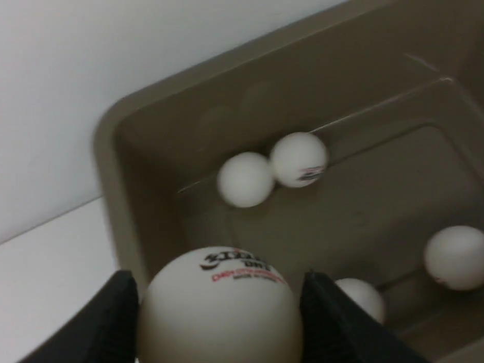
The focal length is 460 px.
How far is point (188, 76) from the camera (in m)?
0.292
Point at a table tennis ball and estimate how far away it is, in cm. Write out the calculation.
Location: (221, 323)
Endpoints: (139, 309), (298, 309)
Size in pixels = 298 - 139 = 159 px
Real size: about 3.7 cm
Distance from the camera = focal length * real size / size in pixels = 460 * 3.7 / 159 = 10.7 cm
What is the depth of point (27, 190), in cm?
33.1
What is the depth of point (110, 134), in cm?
28.7
